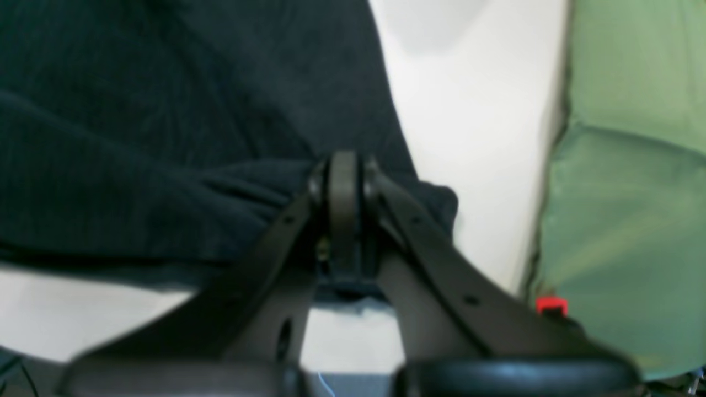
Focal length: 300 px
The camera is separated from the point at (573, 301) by 25 cm.
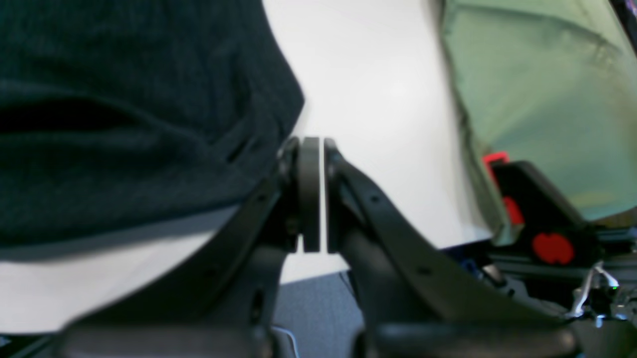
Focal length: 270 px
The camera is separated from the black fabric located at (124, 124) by 12 cm.
